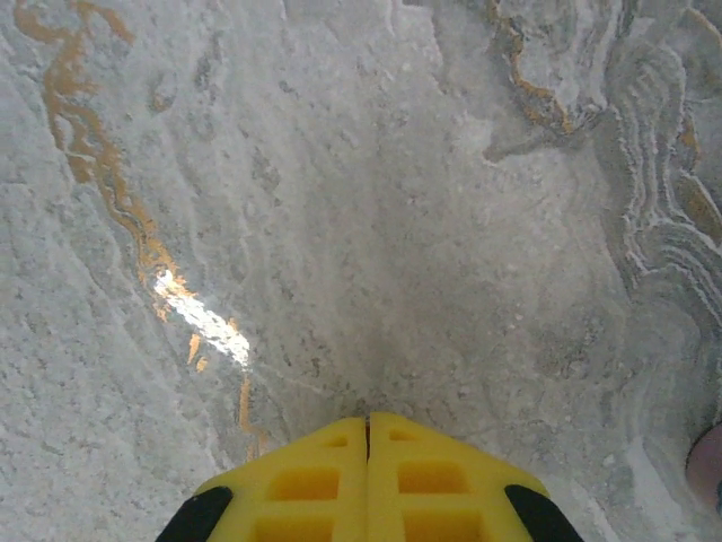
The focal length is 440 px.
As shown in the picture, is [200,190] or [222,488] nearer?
[222,488]

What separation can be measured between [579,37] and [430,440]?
0.077 m

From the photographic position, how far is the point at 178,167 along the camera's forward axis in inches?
3.34

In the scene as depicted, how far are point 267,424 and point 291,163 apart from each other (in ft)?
0.185

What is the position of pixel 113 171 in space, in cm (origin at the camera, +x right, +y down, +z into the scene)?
(-4.9, -2.0, 8.5)

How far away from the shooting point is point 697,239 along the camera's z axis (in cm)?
8.7

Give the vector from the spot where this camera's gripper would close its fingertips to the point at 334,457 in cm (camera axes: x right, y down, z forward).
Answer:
(-0.6, -0.5, -2.1)

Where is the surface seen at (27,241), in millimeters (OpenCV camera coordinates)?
(-68, -6, 89)

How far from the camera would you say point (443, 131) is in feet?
0.271

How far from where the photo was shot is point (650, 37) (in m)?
0.078

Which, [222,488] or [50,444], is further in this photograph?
[50,444]

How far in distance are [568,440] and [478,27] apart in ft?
0.286

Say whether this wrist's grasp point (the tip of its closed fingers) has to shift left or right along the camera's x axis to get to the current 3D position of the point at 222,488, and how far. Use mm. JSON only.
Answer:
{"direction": "left", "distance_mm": 22}

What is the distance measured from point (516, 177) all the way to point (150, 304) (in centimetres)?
7.8

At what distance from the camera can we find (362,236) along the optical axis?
3.44 inches

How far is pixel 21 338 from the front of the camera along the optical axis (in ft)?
0.307

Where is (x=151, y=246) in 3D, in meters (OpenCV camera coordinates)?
(-0.043, -0.005, 0.089)

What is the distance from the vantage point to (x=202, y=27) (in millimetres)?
79

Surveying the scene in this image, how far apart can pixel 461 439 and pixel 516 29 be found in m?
0.083

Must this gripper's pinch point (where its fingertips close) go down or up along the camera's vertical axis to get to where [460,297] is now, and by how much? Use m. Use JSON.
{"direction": "up", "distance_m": 0.030}

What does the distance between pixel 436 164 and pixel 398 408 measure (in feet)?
0.171

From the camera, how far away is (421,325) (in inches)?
3.61

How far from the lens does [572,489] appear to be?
0.329 ft

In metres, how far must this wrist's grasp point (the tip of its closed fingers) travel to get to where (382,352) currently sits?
0.019
